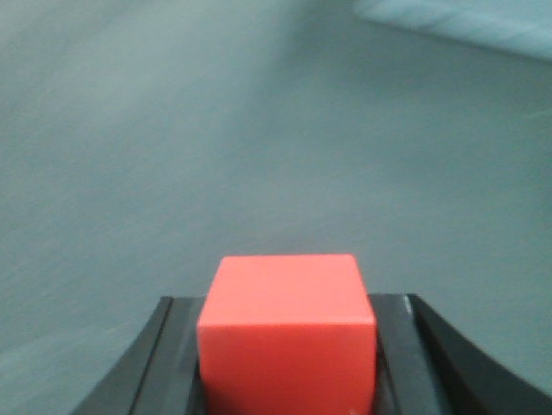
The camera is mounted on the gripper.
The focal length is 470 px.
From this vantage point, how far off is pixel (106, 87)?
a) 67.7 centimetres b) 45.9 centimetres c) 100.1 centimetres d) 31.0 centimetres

b)

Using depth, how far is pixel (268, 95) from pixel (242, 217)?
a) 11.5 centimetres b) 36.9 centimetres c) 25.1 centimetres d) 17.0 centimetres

d)

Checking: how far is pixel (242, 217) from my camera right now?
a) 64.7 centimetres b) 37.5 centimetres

b)

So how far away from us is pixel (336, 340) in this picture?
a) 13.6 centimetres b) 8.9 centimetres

b)

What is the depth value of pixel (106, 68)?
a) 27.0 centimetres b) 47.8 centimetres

b)

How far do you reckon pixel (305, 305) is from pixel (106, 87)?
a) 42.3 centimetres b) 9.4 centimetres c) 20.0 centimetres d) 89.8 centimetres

a)

